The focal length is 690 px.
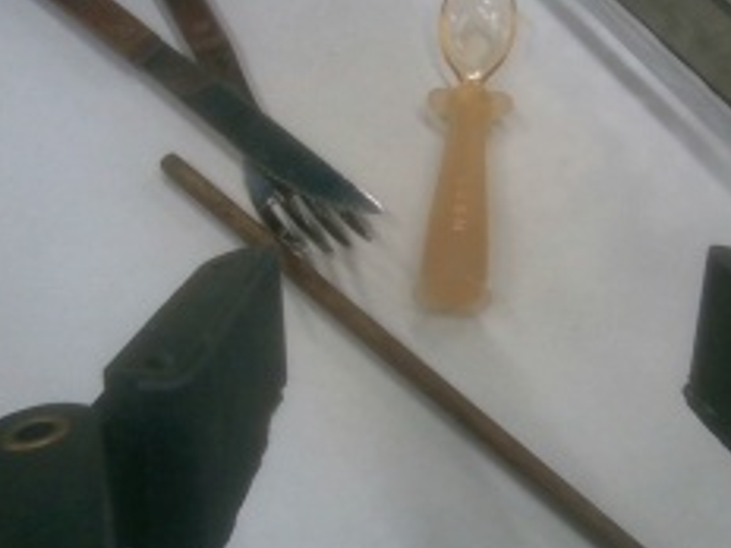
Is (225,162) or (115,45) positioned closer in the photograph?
(225,162)

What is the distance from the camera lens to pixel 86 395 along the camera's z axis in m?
0.186

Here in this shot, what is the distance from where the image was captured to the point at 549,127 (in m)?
0.222

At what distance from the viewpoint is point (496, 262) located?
0.648ft

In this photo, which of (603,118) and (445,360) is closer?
(445,360)

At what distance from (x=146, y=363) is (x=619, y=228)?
164 mm

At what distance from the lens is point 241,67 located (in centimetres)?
24.4

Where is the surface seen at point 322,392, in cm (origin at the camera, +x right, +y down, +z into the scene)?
(-1.1, 3.1, 18.2)

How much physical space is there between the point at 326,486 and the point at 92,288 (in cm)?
8.9

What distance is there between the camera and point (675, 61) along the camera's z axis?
0.233 m

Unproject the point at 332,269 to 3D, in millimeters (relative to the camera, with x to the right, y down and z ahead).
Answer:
(-9, -2, 201)

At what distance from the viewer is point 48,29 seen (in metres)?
0.259

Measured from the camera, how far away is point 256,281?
89 millimetres

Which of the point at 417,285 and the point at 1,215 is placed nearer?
the point at 417,285

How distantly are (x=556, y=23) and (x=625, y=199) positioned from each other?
0.270 feet

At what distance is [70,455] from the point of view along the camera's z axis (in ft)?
0.209

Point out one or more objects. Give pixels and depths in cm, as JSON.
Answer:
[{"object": "wooden-handled knife", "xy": [155, 45], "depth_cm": 24.0}, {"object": "thin brown chopstick", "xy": [439, 392], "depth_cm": 17.7}, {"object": "small translucent orange spoon", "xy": [464, 162], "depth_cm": 20.1}]

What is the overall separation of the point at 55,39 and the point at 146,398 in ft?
0.758
